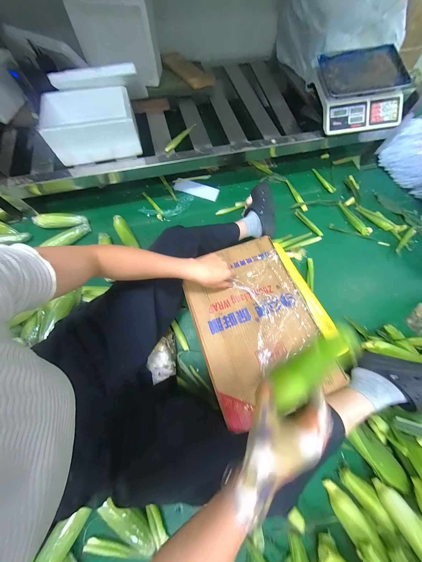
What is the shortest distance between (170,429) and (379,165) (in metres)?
1.475

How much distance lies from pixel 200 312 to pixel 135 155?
26.84 inches

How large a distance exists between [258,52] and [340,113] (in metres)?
0.842

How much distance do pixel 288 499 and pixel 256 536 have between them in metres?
0.303

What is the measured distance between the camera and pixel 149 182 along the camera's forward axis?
0.903m

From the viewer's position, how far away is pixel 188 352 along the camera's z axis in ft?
2.053

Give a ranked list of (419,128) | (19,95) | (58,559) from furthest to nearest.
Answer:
(419,128)
(19,95)
(58,559)

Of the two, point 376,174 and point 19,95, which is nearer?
point 19,95

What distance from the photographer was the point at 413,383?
451 millimetres

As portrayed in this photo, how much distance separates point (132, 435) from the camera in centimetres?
37.5

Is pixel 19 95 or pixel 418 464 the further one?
pixel 19 95

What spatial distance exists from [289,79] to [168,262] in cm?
134.6

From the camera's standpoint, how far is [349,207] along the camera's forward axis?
2.827 ft

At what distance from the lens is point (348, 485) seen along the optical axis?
0.487 meters

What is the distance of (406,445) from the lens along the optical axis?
463 mm

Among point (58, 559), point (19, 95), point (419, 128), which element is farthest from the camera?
point (419, 128)

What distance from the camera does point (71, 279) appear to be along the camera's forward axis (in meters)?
0.300

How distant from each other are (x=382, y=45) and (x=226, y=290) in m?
1.267

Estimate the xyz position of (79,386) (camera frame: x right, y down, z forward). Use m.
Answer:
(-0.283, 0.227, 0.389)

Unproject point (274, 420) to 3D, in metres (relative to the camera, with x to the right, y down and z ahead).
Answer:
(0.087, 0.191, 0.249)

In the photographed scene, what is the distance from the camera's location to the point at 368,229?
2.659 ft

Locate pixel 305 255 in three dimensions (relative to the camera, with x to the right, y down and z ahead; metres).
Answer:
(0.405, -0.111, 0.777)

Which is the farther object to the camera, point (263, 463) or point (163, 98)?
point (163, 98)
